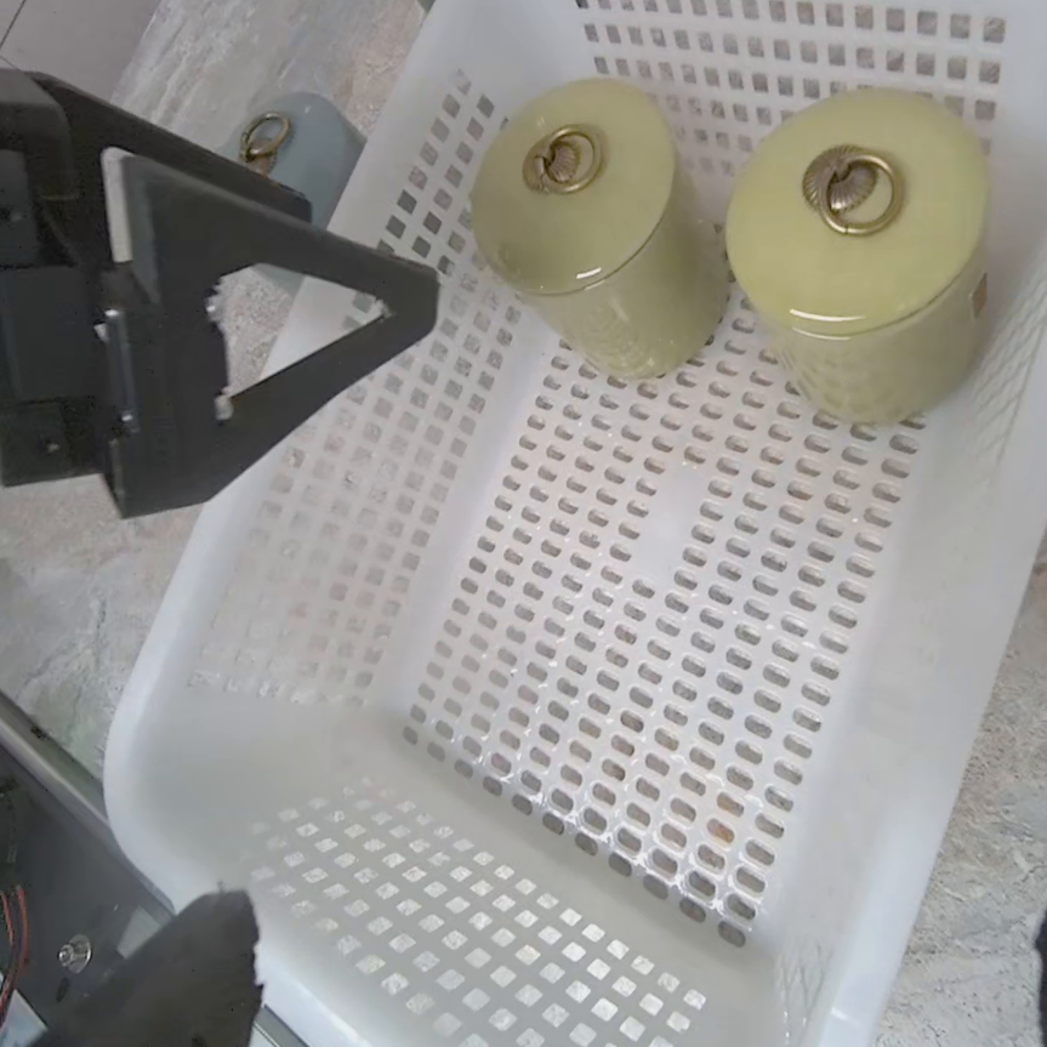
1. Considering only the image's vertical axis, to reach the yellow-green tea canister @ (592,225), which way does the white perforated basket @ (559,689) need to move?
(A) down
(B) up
(B)
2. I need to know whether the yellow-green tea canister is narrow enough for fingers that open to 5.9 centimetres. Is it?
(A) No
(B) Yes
(A)
